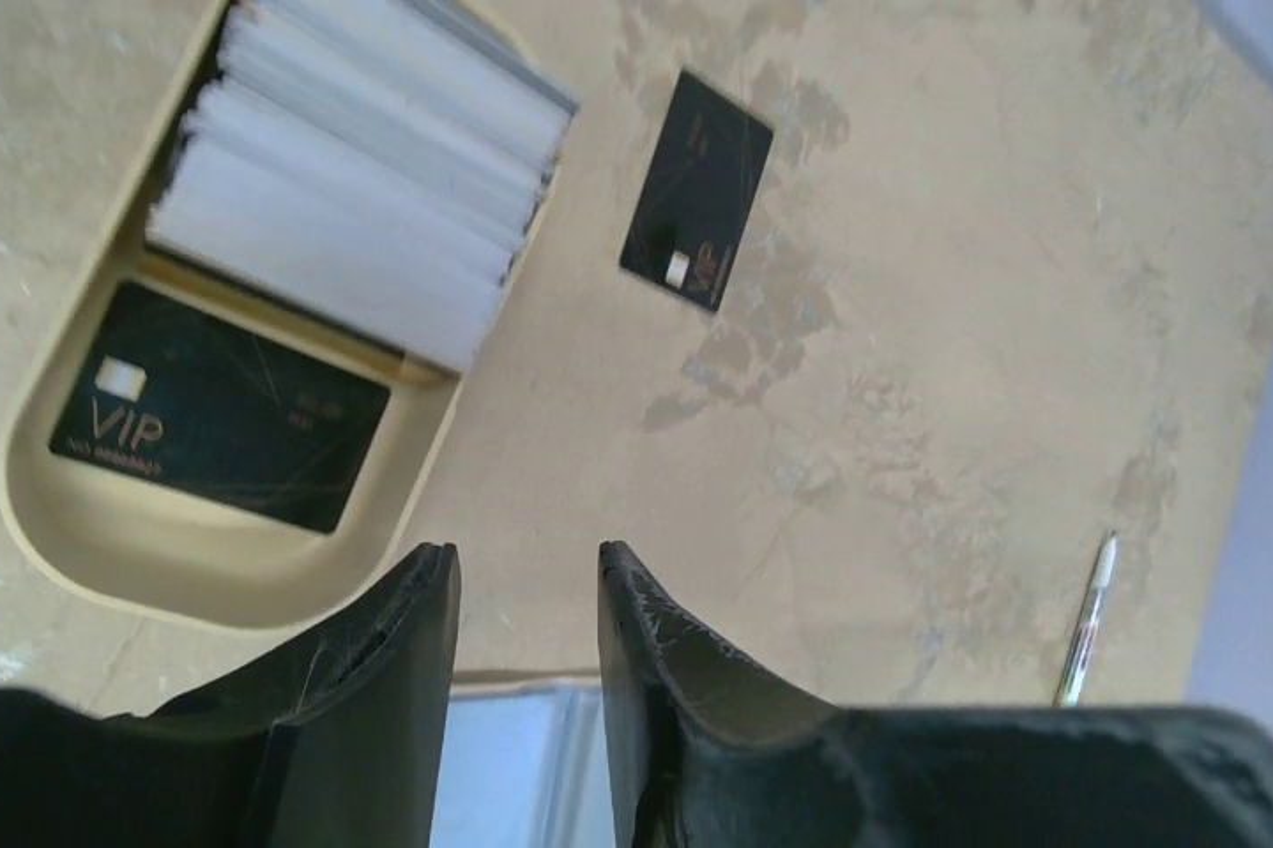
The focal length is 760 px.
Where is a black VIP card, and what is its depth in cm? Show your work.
Pixel: (209, 414)
Edges: (85, 363), (356, 476)
Size in pixels = √((356 - 85)² + (476 - 363)²) = 294 px
Real size ≈ 8.4 cm
Distance from the camera = focal length × real size / size in pixels = 760 × 8.4 / 294 = 21.7 cm
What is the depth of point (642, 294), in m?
0.304
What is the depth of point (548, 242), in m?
0.281
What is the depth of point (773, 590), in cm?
36.2
